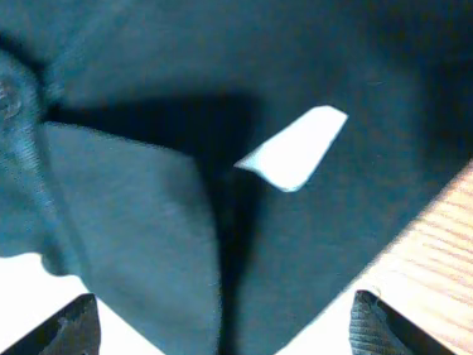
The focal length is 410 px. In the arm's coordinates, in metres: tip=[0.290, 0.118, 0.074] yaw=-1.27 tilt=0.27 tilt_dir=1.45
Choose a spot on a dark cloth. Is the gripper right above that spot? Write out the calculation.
Dark cloth: at (165, 51)
Spot straight below the gripper: (273, 196)
Gap right in the image ≈ -0.046 m
Gap up in the image ≈ 0.059 m
Image right, in the arm's axes = (cos(yaw), sin(yaw)) = (cos(-1.27), sin(-1.27)) = (0.296, -0.955)
Image up, in the arm's axes = (-sin(yaw), cos(yaw)) = (0.955, 0.296)
Move = gap right * image right + gap up * image up = -0.046 * (0.296, -0.955) + 0.059 * (0.955, 0.296) = (0.043, 0.061) m
New position = tip + move = (0.290, 0.118) + (0.043, 0.061) = (0.333, 0.179) m
Distance to move = sqrt(0.043^2 + 0.061^2) = 0.075 m
Lined up (within 0.02 m)? 0.075 >= 0.02, so no
